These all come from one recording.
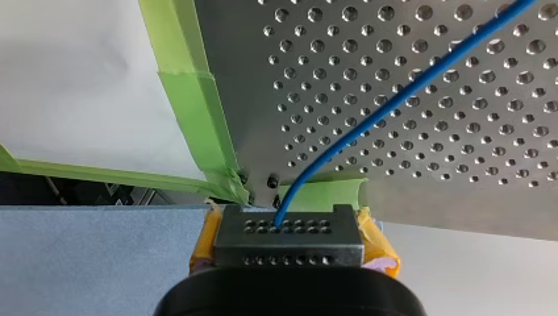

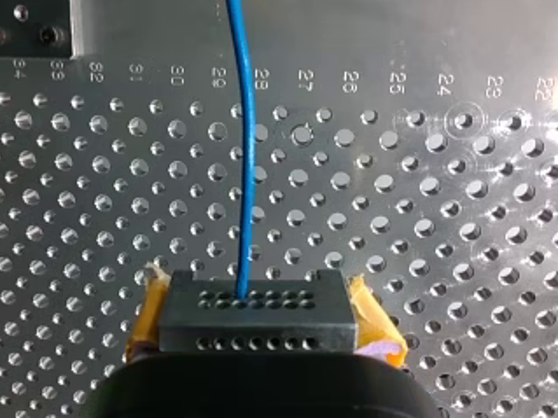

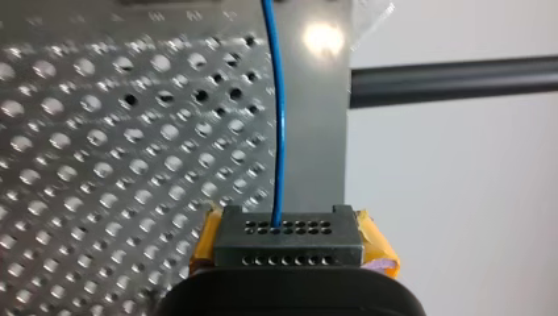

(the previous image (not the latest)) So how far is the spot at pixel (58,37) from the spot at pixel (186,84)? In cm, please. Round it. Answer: About 6 cm.
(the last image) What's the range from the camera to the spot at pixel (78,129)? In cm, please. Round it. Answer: About 23 cm.
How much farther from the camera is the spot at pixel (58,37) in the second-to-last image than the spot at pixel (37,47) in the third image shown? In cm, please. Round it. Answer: 3 cm.
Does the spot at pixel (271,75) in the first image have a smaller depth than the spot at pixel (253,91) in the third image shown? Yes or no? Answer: No.
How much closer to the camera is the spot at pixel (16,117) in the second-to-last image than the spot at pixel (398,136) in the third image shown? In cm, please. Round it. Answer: 5 cm.
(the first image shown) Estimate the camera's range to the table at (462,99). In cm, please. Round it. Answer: About 25 cm.
